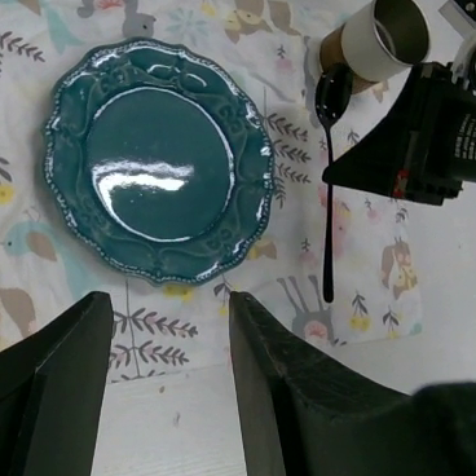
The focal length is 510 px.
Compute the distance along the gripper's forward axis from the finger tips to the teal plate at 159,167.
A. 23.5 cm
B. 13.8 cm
A

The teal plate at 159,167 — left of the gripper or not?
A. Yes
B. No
A

